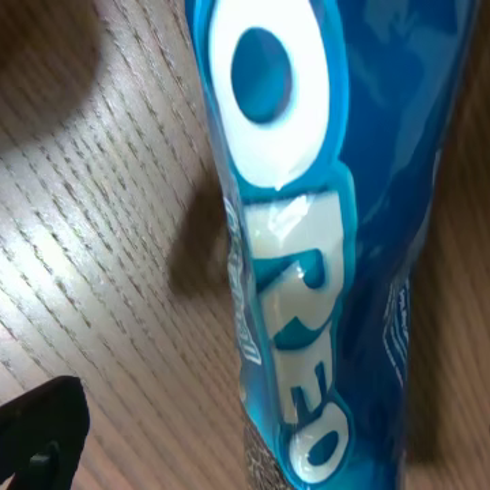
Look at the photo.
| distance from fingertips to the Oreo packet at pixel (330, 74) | 69mm |
